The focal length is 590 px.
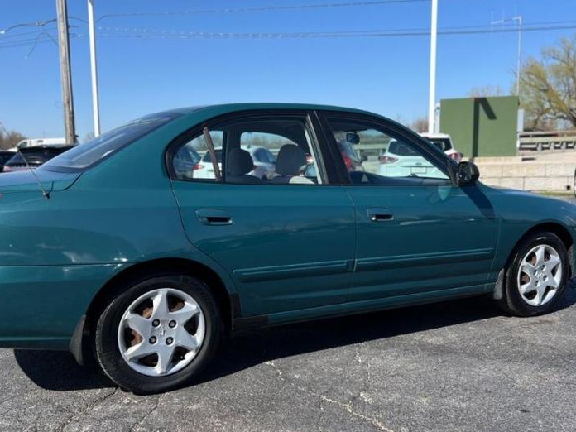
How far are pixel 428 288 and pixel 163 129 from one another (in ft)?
6.77

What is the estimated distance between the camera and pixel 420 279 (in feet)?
13.2

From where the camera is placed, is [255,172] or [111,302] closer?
[111,302]

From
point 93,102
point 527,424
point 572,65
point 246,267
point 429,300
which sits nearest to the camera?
point 527,424

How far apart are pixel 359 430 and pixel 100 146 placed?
7.12 feet

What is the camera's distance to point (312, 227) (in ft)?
11.6

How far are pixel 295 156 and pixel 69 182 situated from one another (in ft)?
4.62

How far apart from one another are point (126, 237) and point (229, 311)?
79 centimetres

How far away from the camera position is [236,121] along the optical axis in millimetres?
3638

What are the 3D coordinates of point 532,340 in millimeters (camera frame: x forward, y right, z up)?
(4095, 1681, -857)

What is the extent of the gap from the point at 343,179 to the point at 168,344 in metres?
1.49

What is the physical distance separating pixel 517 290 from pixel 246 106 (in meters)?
2.47

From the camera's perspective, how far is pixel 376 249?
3.78 m

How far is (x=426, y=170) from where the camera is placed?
420cm

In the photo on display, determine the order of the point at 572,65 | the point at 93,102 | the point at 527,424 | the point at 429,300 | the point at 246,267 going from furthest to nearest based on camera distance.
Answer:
the point at 572,65
the point at 93,102
the point at 429,300
the point at 246,267
the point at 527,424

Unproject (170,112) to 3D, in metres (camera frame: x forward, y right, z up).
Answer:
(3.71, -0.73, 0.65)

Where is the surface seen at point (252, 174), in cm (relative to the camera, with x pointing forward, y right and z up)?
(359, -22, 25)

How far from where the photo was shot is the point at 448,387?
328cm

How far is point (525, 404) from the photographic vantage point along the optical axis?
10.1 feet

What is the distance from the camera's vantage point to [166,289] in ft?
10.4

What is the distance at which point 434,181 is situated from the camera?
4.15m

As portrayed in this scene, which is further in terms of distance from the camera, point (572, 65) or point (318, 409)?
point (572, 65)

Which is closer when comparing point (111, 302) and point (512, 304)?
point (111, 302)
